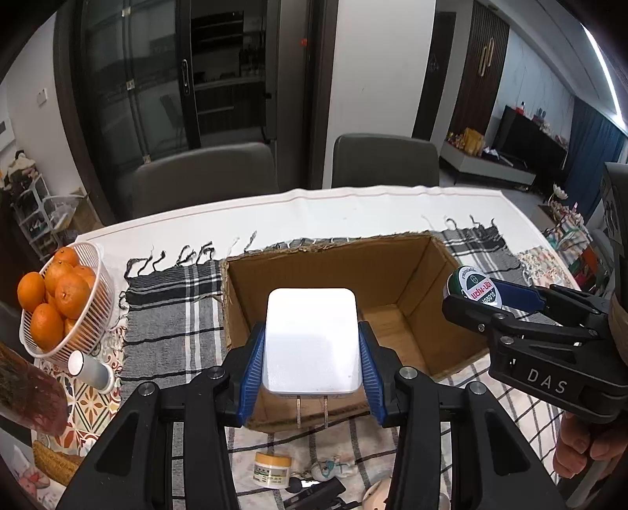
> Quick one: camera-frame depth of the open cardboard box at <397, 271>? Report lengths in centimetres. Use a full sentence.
The camera sees the open cardboard box at <397, 271> at a depth of 28.6 cm.
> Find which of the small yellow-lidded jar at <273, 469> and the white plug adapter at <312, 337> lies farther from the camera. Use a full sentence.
Given the small yellow-lidded jar at <273, 469> and the white plug adapter at <312, 337>, the farther one from the lens is the small yellow-lidded jar.
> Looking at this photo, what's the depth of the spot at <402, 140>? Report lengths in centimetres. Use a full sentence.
From where the picture was taken, the spot at <402, 140> is about 60.9 cm away.
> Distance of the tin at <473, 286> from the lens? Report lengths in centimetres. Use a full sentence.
The tin at <473, 286> appears at a camera distance of 13.9 cm.
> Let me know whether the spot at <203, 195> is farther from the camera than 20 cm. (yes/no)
Yes.
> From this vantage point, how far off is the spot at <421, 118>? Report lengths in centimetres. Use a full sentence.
Relative to the camera, the spot at <421, 118> sits at a depth of 247.5 cm.
